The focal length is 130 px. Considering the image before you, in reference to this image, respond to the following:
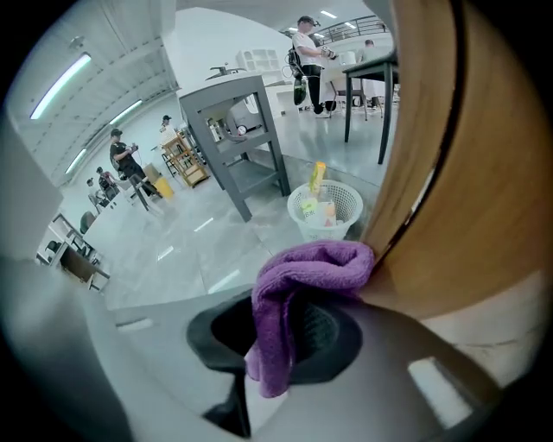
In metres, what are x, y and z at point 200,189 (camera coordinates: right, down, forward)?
(-0.988, -0.400, 1.510)

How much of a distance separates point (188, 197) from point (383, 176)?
1.88m

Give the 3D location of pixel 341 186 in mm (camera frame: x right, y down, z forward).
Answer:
(284, -150, 535)

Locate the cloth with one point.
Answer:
(301,276)

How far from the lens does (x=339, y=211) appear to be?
59.0cm

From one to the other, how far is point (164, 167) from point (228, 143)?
131.54 inches

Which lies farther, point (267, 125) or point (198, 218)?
point (198, 218)

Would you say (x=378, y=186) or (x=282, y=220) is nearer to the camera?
(x=378, y=186)

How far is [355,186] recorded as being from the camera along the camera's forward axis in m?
0.49

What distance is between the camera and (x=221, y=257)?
0.74 metres

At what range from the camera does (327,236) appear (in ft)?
1.63

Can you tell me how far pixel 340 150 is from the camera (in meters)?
0.65

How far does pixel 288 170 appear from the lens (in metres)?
0.83

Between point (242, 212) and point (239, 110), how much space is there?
5.887ft

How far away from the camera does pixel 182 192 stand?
1670mm

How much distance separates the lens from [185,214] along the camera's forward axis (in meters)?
1.20

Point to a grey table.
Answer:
[232,129]

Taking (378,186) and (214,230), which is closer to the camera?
(378,186)

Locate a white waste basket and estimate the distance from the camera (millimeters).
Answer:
(325, 207), 518 millimeters

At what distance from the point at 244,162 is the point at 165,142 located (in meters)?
1.20
